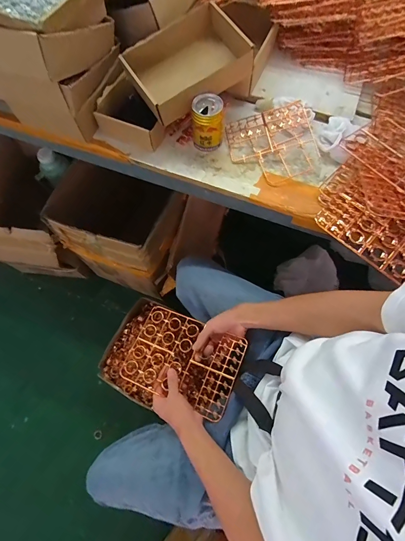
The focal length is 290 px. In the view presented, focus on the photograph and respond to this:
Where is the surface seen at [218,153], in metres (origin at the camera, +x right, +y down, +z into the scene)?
(0.033, -0.247, 0.610)

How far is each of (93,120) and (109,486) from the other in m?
0.728

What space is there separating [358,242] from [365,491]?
396 mm

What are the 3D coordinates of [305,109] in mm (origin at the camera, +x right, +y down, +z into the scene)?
(212, -330, 594)

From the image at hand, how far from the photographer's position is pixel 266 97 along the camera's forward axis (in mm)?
635

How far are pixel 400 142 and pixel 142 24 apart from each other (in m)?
0.566

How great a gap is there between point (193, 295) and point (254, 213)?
238mm

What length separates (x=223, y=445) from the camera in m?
0.491

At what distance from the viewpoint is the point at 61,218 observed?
79.9 centimetres

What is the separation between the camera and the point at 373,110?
62.5cm

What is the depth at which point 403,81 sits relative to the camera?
578 mm

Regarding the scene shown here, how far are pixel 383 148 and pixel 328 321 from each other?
1.202 feet

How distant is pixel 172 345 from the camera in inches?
23.97

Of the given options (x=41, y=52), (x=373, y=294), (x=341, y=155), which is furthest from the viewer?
(x=341, y=155)

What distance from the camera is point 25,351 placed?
1057 millimetres

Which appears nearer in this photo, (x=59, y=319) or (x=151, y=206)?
(x=151, y=206)

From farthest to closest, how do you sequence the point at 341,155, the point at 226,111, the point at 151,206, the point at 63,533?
the point at 63,533, the point at 151,206, the point at 226,111, the point at 341,155

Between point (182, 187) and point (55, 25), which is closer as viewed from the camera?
point (55, 25)

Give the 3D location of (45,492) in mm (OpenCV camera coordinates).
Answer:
(-526, 744, 971)

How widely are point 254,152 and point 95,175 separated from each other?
398 millimetres

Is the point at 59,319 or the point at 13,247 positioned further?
the point at 59,319

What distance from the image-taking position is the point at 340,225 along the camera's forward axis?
1.714 feet

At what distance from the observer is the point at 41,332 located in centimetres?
109.4
